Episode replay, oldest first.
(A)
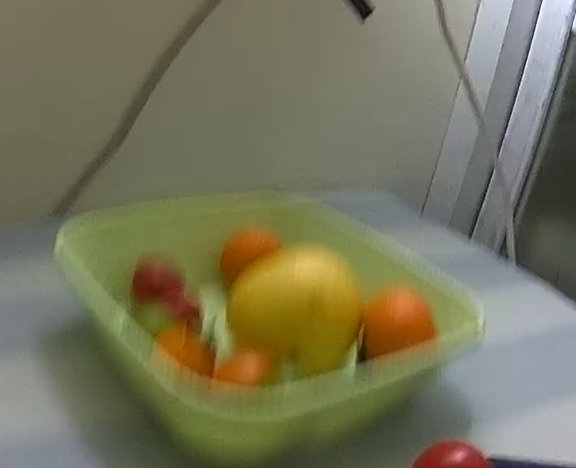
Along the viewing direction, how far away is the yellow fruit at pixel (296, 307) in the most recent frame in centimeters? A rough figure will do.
Approximately 25cm.

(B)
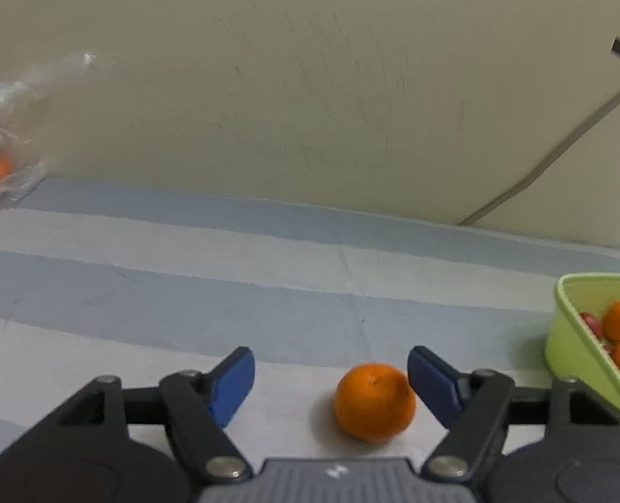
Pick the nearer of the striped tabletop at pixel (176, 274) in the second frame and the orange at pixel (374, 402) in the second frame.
The orange.

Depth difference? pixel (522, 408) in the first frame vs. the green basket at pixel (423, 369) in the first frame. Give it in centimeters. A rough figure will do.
Approximately 5cm.

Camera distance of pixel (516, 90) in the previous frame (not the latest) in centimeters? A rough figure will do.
Approximately 63cm.

